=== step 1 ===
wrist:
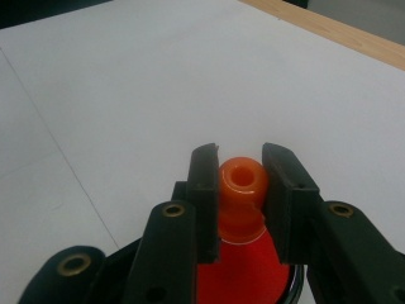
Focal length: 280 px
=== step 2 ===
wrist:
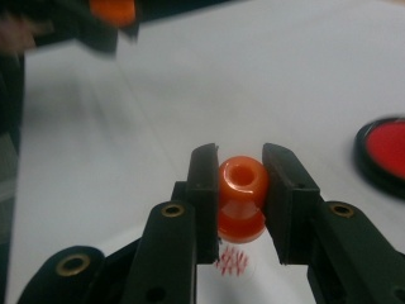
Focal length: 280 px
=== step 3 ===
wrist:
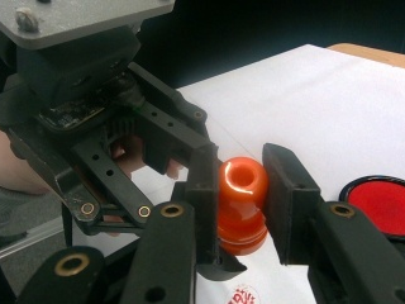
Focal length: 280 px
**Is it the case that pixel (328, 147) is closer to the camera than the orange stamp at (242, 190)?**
No

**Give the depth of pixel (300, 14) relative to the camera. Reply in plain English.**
Pixel (300, 14) is at a depth of 87.0 centimetres.

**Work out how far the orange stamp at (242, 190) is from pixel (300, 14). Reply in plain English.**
The vector from the orange stamp at (242, 190) to pixel (300, 14) has a length of 95.6 centimetres.

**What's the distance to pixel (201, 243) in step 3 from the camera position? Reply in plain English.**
The depth at pixel (201, 243) in step 3 is 7.4 centimetres.

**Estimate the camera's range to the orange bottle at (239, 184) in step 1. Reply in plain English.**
The orange bottle at (239, 184) in step 1 has a depth from the camera of 9.7 centimetres.

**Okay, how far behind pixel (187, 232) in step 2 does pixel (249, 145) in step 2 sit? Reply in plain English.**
The depth of pixel (249, 145) in step 2 minus the depth of pixel (187, 232) in step 2 comes out to 14.1 centimetres.

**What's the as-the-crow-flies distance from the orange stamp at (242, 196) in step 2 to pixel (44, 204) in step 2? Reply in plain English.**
Between the orange stamp at (242, 196) in step 2 and pixel (44, 204) in step 2, the distance is 15.7 centimetres.

